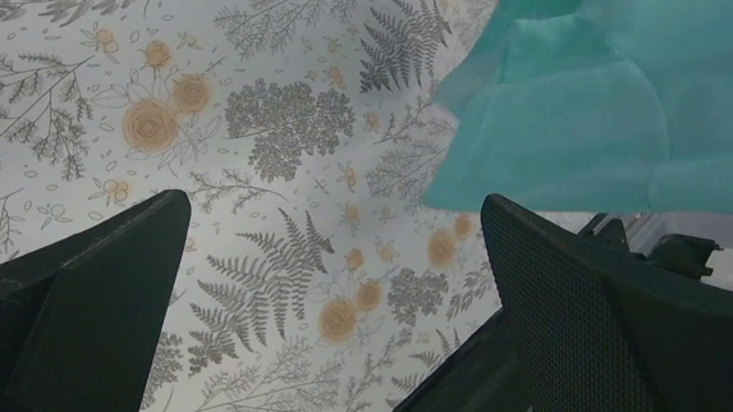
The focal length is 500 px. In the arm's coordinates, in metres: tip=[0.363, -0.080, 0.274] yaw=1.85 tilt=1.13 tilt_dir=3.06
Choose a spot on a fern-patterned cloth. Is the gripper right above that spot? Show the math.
Fern-patterned cloth: pixel (224, 17)
Where the gripper would land: (121, 205)
Gap right in the image ≈ 0.070 m
Gap up in the image ≈ 0.155 m
Image right, in the arm's axes = (cos(yaw), sin(yaw)) = (cos(1.85), sin(1.85)) = (-0.276, 0.961)
Image up, in the arm's axes = (-sin(yaw), cos(yaw)) = (-0.961, -0.276)
Move = gap right × image right + gap up × image up = 0.070 × (-0.276, 0.961) + 0.155 × (-0.961, -0.276) = (-0.168, 0.024) m
New position = tip + move = (0.363, -0.080) + (-0.168, 0.024) = (0.195, -0.056) m
Distance to move = √((-0.168)² + 0.024²) = 0.170 m
Lined up (within 0.02 m)? 0.170 ≥ 0.02, so no
